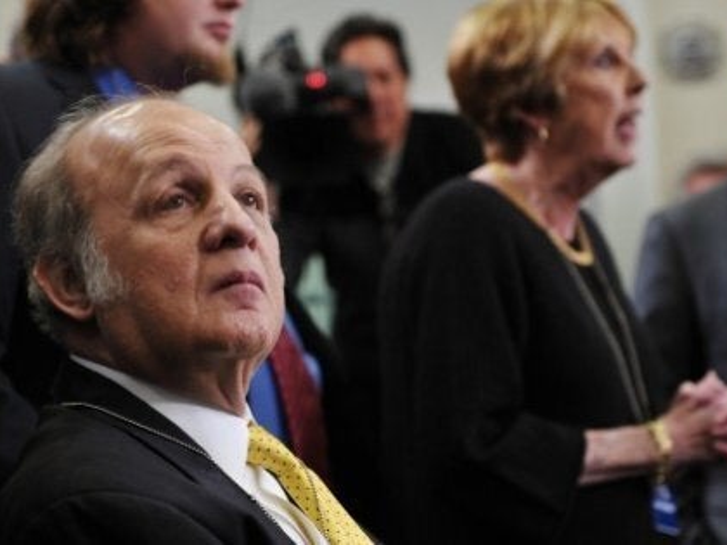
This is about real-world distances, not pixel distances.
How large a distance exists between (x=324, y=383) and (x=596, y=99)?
1.91 feet

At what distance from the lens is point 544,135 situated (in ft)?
8.09

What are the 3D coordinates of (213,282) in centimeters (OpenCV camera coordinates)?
(-14, 1, 159)

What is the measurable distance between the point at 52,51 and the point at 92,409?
72 cm

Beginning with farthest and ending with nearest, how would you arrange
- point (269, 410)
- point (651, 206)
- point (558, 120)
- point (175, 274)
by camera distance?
point (651, 206), point (558, 120), point (269, 410), point (175, 274)

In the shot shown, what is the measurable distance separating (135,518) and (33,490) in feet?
0.30

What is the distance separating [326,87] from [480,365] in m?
1.05

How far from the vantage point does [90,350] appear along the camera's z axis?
163 centimetres

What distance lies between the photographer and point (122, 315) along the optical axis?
5.20 feet

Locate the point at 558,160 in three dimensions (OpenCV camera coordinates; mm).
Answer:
(280, -162, 2474)

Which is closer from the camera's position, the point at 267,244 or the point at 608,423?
the point at 267,244

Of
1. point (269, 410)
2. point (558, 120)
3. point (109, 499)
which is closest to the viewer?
point (109, 499)

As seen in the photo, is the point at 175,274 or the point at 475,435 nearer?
the point at 175,274

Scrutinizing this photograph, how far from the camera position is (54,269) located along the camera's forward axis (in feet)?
5.42

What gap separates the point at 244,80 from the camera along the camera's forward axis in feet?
9.91

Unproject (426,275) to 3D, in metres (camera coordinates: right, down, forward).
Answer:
(0.08, 0.00, 2.29)

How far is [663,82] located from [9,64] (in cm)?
380

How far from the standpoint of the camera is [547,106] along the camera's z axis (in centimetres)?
247

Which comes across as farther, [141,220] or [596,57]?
[596,57]

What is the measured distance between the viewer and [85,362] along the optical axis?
1.60 meters

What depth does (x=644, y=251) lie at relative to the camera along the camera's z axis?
3096 millimetres

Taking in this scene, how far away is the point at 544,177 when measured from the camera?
8.12 feet

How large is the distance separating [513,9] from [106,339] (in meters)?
1.12
